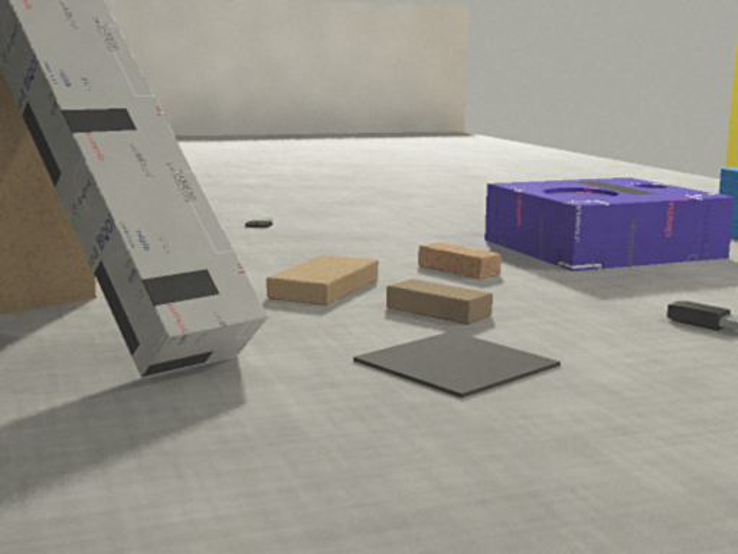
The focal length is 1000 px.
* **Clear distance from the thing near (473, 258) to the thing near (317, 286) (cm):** 4.8 cm
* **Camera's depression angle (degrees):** 13°
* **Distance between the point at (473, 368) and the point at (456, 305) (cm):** 8.5 cm
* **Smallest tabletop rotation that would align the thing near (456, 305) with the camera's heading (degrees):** 52°
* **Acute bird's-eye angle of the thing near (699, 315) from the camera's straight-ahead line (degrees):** 45°
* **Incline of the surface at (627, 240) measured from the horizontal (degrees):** 90°
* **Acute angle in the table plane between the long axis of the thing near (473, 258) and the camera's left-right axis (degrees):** 46°
